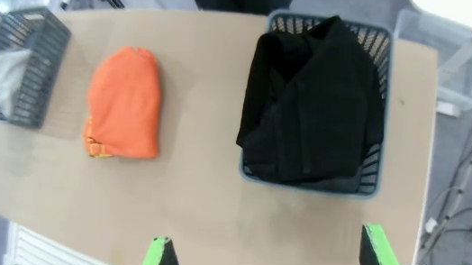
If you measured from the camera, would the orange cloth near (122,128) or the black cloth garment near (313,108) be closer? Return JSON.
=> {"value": "black cloth garment"}
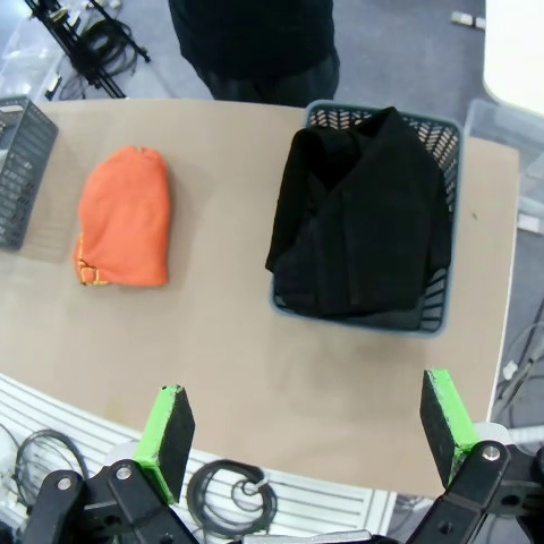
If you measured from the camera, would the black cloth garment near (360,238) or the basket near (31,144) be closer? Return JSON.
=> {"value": "black cloth garment"}
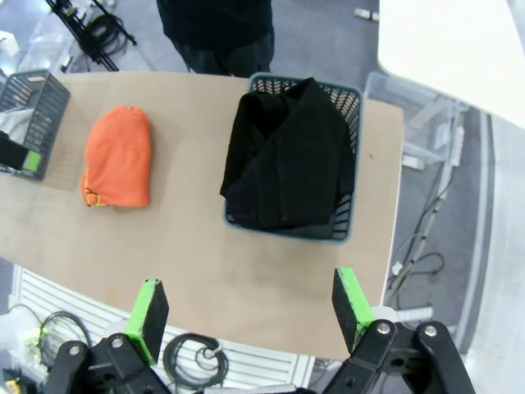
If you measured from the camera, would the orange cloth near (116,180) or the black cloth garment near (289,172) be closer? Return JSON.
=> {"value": "black cloth garment"}
